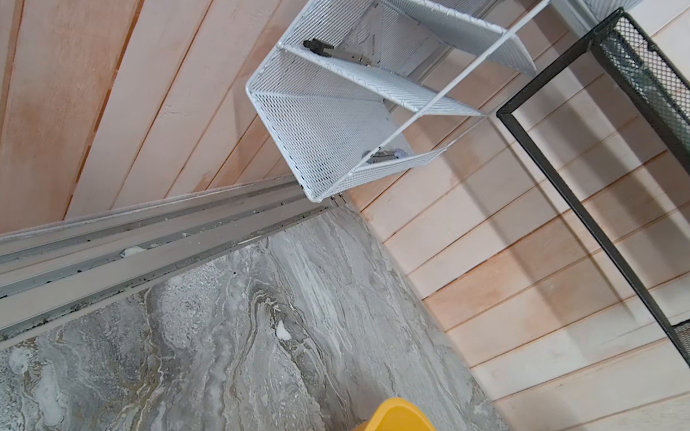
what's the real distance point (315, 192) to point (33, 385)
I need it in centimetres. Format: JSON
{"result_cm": 24.9}
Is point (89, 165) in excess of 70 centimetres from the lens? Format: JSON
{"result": false}
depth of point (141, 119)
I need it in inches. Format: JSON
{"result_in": 12.5}
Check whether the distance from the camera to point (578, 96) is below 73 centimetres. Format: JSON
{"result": true}
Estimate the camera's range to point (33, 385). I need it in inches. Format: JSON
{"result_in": 8.8}
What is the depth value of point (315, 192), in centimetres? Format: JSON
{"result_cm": 34.2}
